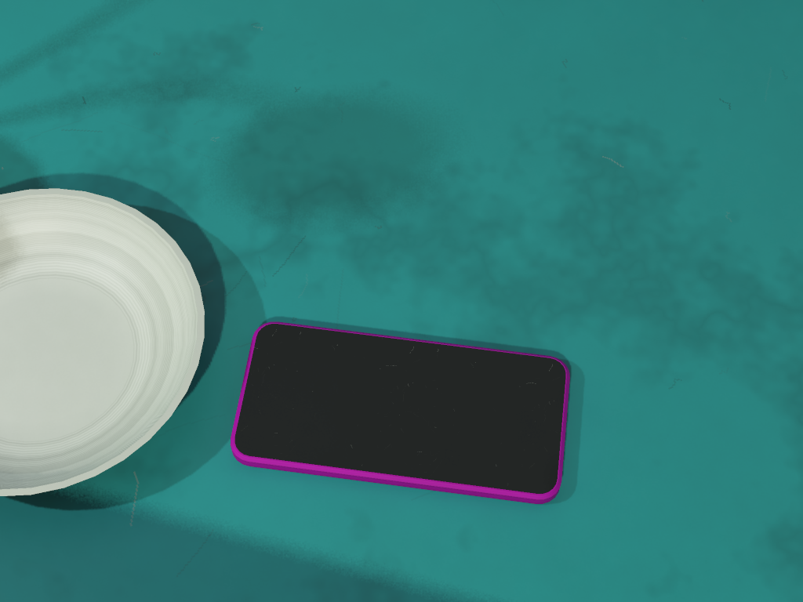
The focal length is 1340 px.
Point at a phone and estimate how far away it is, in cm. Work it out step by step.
Position in the image: (403, 412)
Endpoints: (241, 390), (565, 432)
Size in pixels = √((565 − 241)² + (432 − 390)²) = 327 px
True size ≈ 14.2 cm
Depth = focal length × true size / size in pixels = 1340 × 14.2 / 327 = 58.2 cm
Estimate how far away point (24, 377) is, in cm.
59.2
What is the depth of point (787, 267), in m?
0.63
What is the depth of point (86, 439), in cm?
57.5
